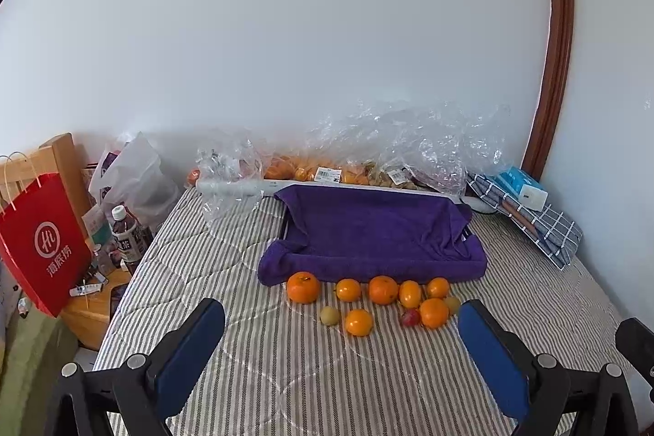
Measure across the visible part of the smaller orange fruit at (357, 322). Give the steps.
Physical size ≈ 3.5 cm
Edges: (344, 322), (373, 322)
Apparent size = 373 - 344 = 29 px
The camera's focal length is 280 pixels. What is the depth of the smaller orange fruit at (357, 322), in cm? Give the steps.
Distance from the camera = focal length · physical size / apparent size = 280 · 3.5 / 29 = 33.8 cm
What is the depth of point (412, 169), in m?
0.600
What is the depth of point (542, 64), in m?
0.579
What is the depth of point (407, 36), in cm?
54.6
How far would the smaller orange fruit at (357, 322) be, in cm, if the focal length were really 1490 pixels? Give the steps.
Distance from the camera = focal length · physical size / apparent size = 1490 · 3.5 / 29 = 179.8 cm
